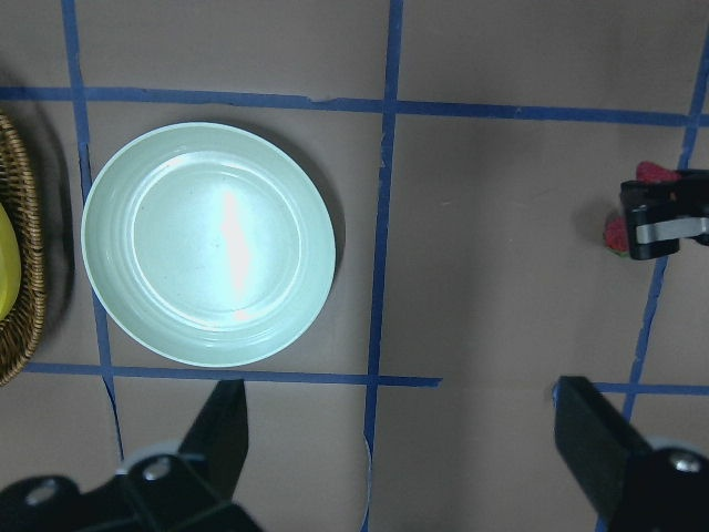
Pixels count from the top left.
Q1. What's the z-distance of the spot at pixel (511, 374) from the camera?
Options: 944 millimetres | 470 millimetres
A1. 470 millimetres

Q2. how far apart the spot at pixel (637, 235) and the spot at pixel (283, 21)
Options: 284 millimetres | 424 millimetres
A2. 284 millimetres

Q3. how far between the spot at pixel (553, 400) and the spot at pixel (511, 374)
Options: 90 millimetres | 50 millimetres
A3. 50 millimetres

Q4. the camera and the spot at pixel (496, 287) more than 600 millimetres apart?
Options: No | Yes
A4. No

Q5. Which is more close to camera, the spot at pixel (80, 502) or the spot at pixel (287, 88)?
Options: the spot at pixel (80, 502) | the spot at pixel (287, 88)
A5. the spot at pixel (80, 502)

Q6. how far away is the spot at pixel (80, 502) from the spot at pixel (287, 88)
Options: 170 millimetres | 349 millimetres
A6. 349 millimetres

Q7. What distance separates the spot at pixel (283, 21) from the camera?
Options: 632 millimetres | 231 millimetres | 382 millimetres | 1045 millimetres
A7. 382 millimetres

